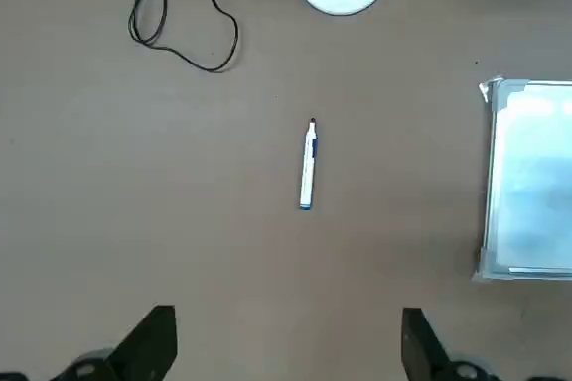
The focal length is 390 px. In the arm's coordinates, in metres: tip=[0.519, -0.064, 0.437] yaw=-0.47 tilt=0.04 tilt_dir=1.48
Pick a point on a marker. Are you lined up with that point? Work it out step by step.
Marker: at (311, 137)
Where the gripper would land: (315, 195)
Offset right in the image ~ -0.005 m
Offset up in the image ~ 0.089 m
Image right, in the arm's axes = (cos(yaw), sin(yaw)) = (cos(-0.47), sin(-0.47)) = (0.892, -0.453)
Image up, in the arm's axes = (-sin(yaw), cos(yaw)) = (0.453, 0.892)
Move = offset right * image right + offset up * image up = -0.005 * (0.892, -0.453) + 0.089 * (0.453, 0.892) = (0.036, 0.082) m
Target = tip + move = (0.519, -0.064) + (0.036, 0.082) = (0.555, 0.018) m
Length of the move = sqrt(0.036**2 + 0.082**2) = 0.090 m
Lined up (within 0.02 m)? 0.090 >= 0.02, so no
